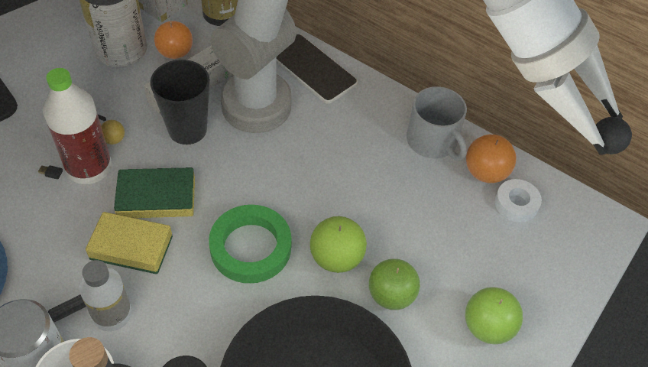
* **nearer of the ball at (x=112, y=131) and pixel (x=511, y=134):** The ball at (x=112, y=131)
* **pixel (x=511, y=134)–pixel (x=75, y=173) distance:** 0.8 m
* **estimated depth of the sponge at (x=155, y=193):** 1.1 m
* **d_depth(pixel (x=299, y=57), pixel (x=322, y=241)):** 0.3 m
